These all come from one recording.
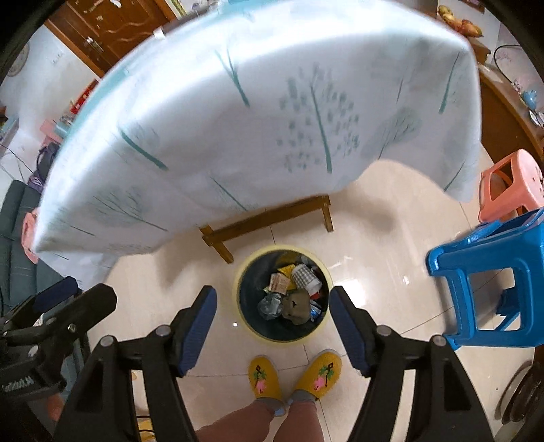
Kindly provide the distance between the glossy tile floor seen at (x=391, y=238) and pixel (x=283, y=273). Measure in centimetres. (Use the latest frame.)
39.6
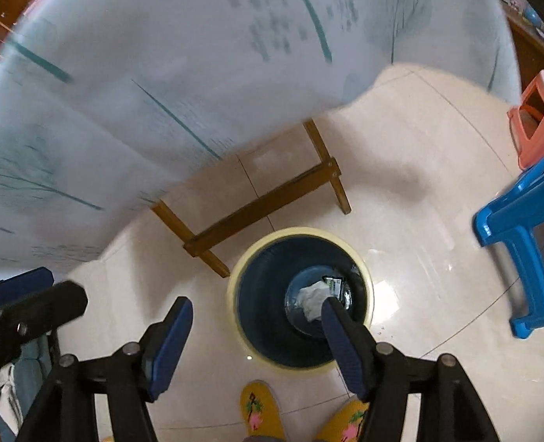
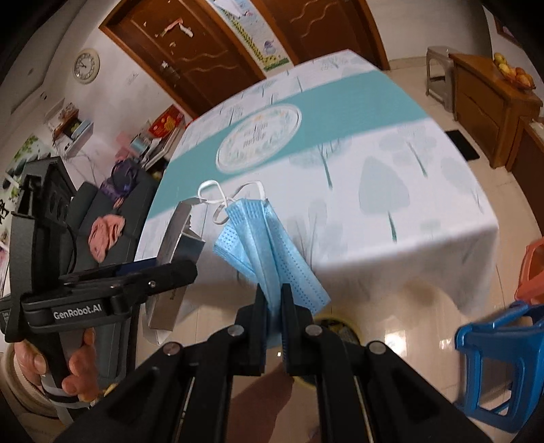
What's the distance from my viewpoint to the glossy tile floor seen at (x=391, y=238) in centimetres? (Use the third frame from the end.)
64.8
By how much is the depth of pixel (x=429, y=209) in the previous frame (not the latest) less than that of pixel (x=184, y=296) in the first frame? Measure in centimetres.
25.2
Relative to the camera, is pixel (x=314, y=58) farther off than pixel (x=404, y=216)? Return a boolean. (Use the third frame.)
true
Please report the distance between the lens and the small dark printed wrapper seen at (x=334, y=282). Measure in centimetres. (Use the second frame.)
54.9
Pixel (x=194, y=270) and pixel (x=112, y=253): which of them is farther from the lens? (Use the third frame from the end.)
pixel (x=194, y=270)
